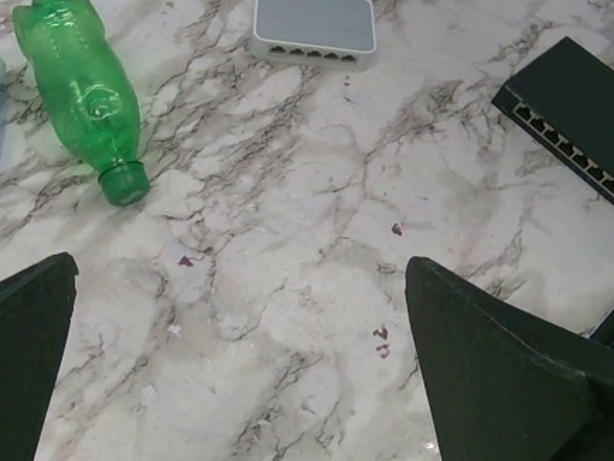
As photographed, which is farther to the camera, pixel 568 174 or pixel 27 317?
pixel 568 174

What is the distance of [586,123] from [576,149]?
0.028 m

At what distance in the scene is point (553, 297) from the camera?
40.8 centimetres

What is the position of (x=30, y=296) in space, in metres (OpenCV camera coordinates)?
(-0.061, 0.014, 0.118)

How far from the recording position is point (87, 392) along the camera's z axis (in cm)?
31.7

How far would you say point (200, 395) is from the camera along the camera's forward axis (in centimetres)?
33.0

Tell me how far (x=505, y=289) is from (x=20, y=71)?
15.63 inches

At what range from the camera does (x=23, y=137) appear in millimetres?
382

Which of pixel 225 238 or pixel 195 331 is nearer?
pixel 195 331

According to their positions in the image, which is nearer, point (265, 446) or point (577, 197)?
point (265, 446)

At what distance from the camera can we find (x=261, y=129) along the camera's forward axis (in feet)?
1.396

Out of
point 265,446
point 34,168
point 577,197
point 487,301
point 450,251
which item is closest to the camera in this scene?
point 487,301

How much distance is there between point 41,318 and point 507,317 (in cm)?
9.9

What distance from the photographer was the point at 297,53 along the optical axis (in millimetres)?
455

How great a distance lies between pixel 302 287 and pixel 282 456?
0.104 meters

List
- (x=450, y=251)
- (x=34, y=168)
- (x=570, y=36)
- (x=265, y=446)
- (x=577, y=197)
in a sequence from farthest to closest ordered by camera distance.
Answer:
1. (x=570, y=36)
2. (x=577, y=197)
3. (x=450, y=251)
4. (x=34, y=168)
5. (x=265, y=446)

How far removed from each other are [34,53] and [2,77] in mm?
36

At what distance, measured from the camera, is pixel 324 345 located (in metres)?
0.359

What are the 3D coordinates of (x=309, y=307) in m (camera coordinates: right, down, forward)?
(0.001, 0.050, 0.368)

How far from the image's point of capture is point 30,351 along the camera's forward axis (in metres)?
0.118

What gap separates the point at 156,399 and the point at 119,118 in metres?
0.179

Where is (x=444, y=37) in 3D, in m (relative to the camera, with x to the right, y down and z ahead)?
(0.127, -0.179, 0.513)

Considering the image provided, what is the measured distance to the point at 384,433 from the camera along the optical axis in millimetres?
342
